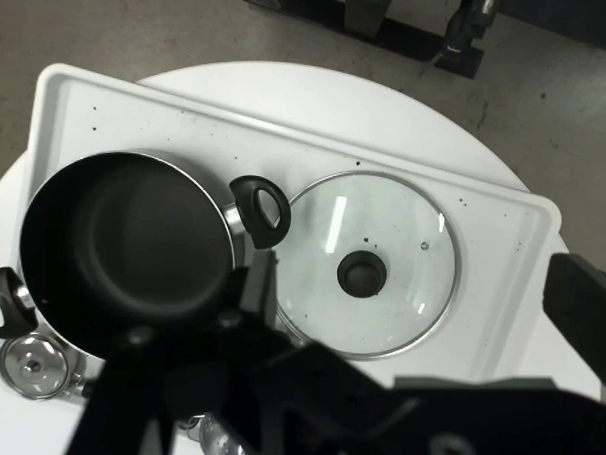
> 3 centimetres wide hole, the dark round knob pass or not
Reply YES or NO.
NO.
